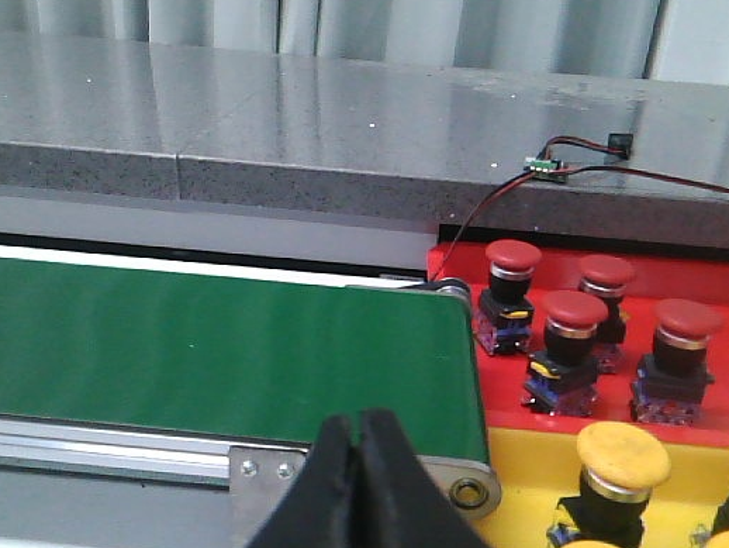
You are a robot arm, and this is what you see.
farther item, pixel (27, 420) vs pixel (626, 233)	pixel (626, 233)
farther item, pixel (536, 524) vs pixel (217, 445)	pixel (536, 524)
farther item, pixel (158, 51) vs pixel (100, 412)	pixel (158, 51)
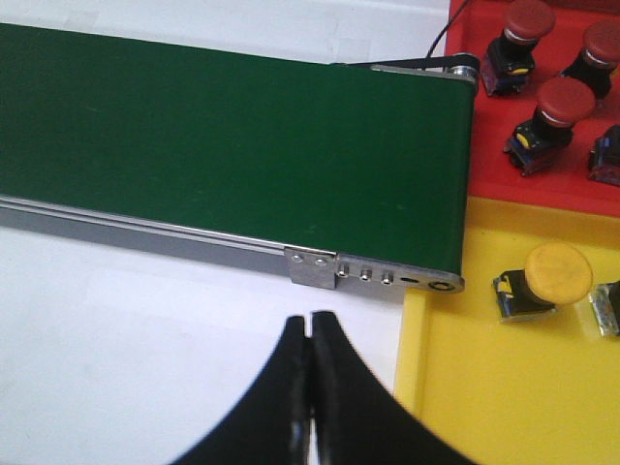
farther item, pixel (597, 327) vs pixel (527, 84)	pixel (527, 84)
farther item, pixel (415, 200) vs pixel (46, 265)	pixel (46, 265)
